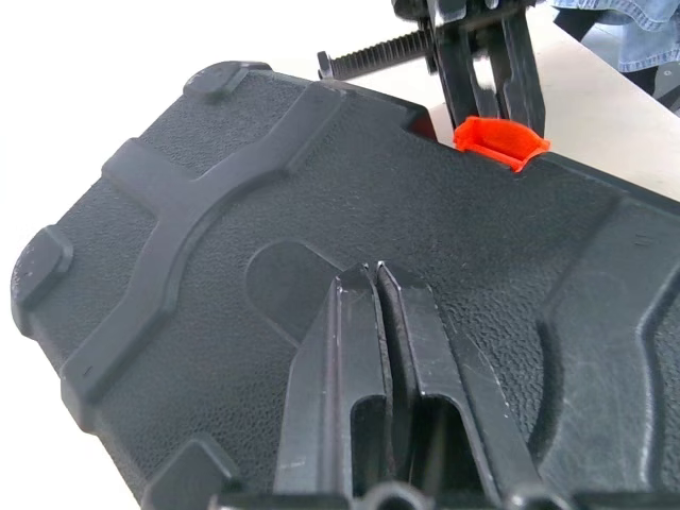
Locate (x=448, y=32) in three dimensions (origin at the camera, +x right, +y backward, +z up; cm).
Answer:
(3.6, -13.8, 7.4)

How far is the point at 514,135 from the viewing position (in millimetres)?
119

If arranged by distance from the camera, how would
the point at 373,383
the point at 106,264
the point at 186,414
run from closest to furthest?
the point at 373,383, the point at 186,414, the point at 106,264

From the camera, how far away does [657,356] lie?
89mm

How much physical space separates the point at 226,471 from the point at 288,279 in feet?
0.162

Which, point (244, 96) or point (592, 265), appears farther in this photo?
point (244, 96)

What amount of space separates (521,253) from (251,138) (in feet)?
0.309

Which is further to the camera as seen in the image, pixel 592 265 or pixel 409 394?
pixel 592 265

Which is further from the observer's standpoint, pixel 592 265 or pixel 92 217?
pixel 92 217

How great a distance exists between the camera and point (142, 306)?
0.130 metres

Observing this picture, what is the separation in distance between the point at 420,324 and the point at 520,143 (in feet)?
0.245

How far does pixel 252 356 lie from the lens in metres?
0.109

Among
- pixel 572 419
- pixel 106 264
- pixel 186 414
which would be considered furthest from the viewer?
pixel 106 264

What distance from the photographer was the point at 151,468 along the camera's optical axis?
108 millimetres

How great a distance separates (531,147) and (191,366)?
0.113 m

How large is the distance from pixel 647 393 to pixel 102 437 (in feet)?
0.449

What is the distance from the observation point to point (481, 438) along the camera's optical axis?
0.055m

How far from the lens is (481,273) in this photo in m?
0.108

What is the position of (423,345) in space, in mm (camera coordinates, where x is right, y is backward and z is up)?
(13, -66, -14)

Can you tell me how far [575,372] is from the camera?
0.298 feet

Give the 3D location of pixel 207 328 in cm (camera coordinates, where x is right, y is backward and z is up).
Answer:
(-3.7, -11.8, -2.0)

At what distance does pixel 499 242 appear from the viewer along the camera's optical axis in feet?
0.359

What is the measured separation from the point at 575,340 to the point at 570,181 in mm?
43
